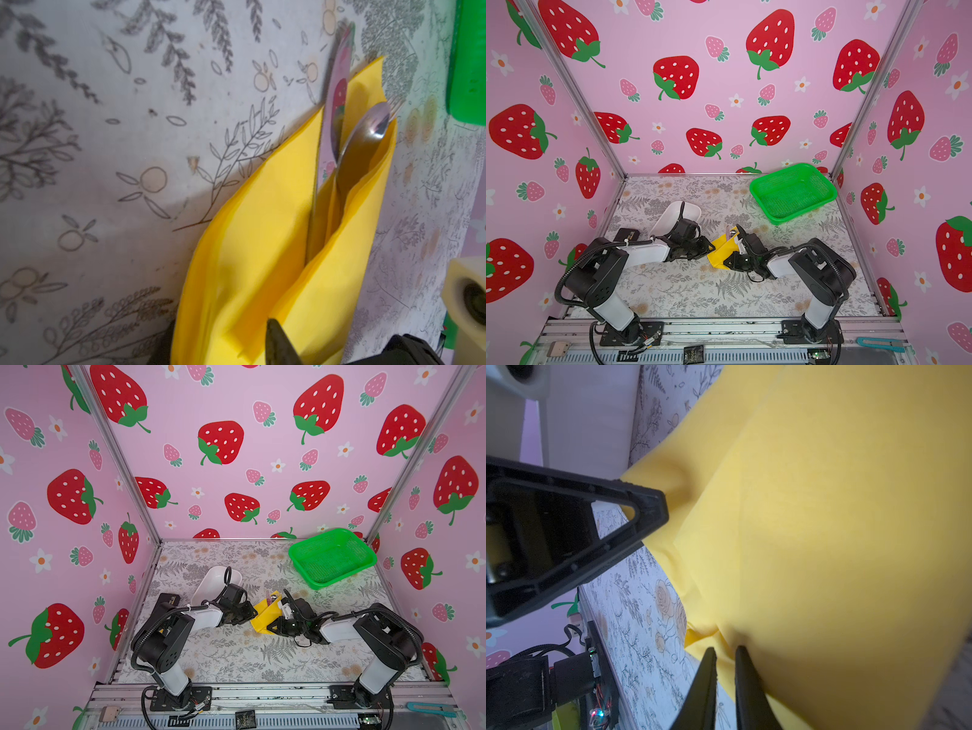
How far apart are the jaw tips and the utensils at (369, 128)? 4.8 inches
